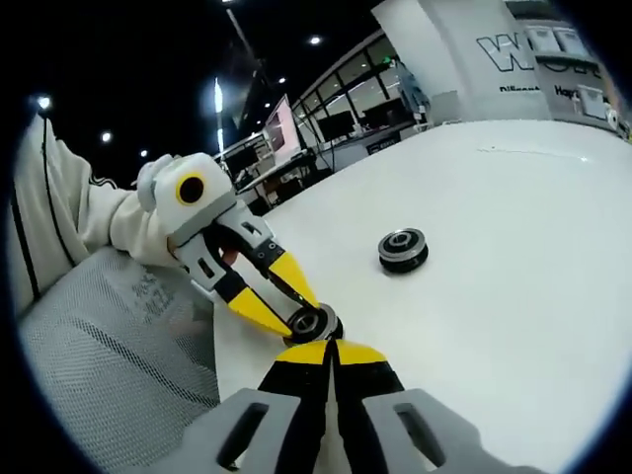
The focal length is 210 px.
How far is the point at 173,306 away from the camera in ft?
0.690

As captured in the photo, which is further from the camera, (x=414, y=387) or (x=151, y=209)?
(x=151, y=209)

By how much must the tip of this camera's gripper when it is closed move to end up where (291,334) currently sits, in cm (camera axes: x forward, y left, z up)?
(0.3, 2.6, 0.1)

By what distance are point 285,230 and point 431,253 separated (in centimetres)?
28.5

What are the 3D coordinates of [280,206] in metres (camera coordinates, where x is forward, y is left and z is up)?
(0.614, 0.134, 0.107)

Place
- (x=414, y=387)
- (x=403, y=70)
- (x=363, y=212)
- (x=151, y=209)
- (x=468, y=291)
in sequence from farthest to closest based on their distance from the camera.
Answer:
(x=403, y=70) > (x=363, y=212) > (x=151, y=209) > (x=468, y=291) > (x=414, y=387)

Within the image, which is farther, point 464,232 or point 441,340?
point 464,232

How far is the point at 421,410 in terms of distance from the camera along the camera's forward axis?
0.045 meters

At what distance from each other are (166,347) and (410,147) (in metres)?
0.755

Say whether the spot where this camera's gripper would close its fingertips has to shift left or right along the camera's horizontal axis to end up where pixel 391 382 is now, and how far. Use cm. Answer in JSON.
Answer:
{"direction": "right", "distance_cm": 2.0}

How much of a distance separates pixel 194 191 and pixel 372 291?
6.64 inches

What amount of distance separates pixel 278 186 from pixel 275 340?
3878mm

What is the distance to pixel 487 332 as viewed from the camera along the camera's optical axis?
0.084 meters

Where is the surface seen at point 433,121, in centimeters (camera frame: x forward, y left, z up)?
(187.2, -123.0, 138.1)

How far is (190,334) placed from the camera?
196mm

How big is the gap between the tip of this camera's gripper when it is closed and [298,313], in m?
0.033

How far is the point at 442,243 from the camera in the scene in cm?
16.7

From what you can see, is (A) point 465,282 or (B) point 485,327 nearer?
(B) point 485,327

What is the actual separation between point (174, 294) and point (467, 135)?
31.66 inches

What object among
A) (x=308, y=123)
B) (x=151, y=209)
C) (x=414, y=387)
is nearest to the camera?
(x=414, y=387)

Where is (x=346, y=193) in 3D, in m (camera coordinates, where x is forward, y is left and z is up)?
(0.428, -0.043, 0.104)

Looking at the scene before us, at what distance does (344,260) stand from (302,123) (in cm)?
568.2

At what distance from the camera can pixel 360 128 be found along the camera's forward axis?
2.325 m

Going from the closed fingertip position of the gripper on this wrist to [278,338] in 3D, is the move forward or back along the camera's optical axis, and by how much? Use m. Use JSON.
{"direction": "forward", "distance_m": 0.034}

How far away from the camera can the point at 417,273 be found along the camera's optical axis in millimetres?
154

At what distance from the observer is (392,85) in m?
2.748

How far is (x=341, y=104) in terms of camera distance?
3.931m
